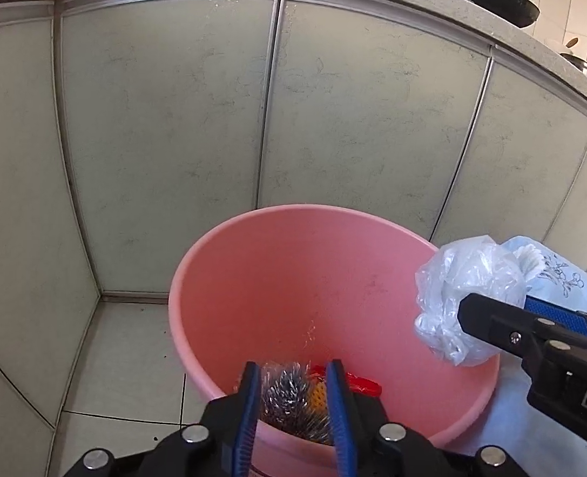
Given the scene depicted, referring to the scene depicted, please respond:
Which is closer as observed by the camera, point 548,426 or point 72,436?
point 548,426

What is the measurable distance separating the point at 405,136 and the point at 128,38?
0.510 metres

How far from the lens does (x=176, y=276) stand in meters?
0.196

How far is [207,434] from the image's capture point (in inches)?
2.78

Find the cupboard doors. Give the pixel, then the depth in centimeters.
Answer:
(169,136), 53.6 centimeters

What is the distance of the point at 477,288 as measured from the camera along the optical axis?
5.14 inches

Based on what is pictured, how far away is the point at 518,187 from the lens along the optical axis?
65.0 cm

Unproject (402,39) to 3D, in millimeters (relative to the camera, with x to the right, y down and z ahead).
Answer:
(178, -344, 470)

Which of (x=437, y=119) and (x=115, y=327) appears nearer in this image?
(x=437, y=119)

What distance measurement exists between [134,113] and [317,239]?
41.7 cm

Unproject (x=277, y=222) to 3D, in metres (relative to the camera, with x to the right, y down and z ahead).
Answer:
(-0.013, -0.013, 0.284)

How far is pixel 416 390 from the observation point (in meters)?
0.266

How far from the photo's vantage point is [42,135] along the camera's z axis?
0.426 meters

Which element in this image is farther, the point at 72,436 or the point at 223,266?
the point at 72,436

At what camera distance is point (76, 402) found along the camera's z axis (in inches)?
20.66

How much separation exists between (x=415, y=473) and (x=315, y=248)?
25.7 cm

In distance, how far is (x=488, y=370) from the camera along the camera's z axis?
0.166 meters

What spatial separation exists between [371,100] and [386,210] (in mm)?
234
